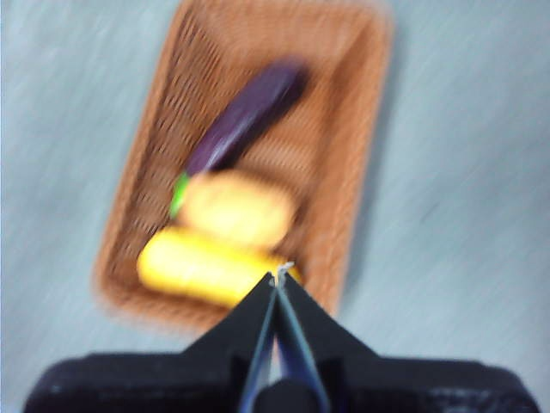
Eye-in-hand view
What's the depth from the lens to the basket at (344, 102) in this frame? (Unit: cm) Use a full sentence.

The basket at (344, 102) sits 37.0 centimetres from the camera.

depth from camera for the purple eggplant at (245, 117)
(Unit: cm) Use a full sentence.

From where the picture was taken, the purple eggplant at (245, 117) is about 33.9 centimetres away.

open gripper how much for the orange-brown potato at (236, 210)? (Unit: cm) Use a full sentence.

The estimated width of the orange-brown potato at (236, 210) is 5.4 centimetres.

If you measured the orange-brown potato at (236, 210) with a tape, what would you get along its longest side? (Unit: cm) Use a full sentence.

In the real world, the longest dimension of the orange-brown potato at (236, 210) is about 9.0 centimetres.

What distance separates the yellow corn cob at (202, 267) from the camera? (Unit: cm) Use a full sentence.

The estimated depth of the yellow corn cob at (202, 267) from the camera is 30.9 centimetres.

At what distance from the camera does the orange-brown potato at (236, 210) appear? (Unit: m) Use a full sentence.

The orange-brown potato at (236, 210) lies at roughly 0.299 metres from the camera.

